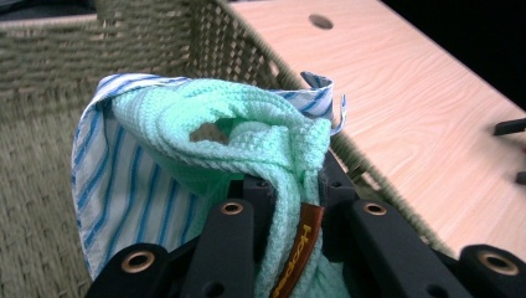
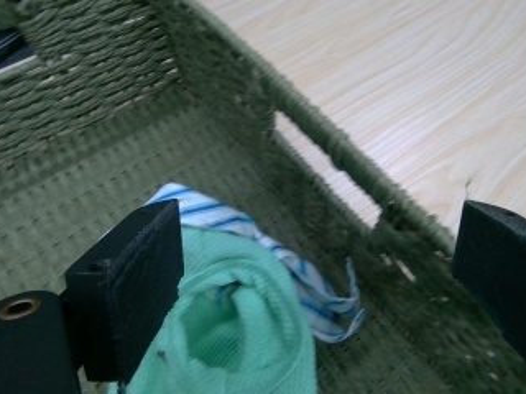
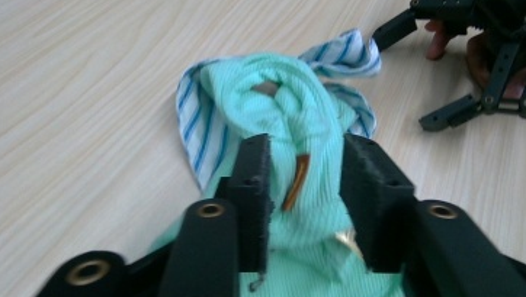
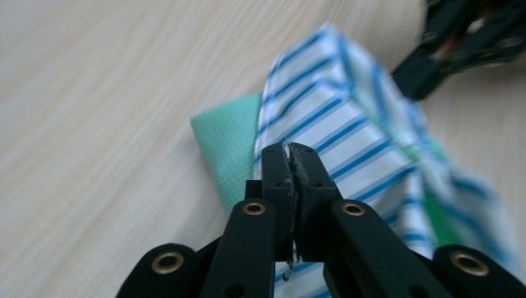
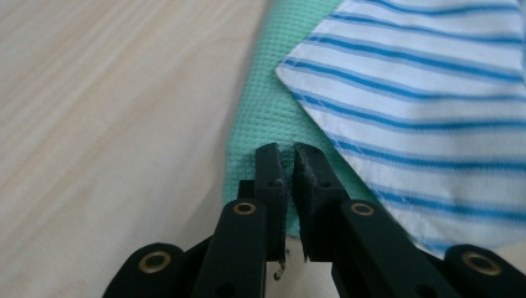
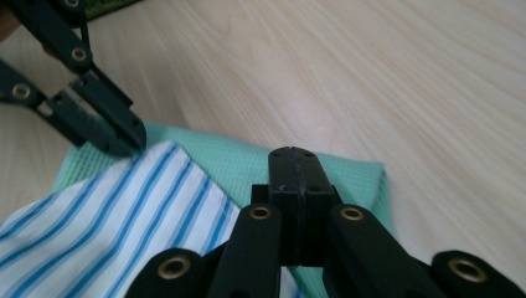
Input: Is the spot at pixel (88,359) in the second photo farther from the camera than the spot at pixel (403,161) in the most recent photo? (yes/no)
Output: No.
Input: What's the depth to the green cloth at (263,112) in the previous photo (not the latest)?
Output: Approximately 10.1 centimeters.
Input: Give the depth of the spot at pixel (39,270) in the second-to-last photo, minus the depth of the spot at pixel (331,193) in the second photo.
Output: -8.3 centimeters.
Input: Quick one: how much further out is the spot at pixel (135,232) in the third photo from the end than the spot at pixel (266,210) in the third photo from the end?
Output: Approximately 8.0 centimeters.
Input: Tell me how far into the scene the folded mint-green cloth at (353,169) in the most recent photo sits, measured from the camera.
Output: Approximately 14.5 centimeters.
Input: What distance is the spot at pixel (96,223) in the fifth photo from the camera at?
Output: Approximately 11.1 centimeters.
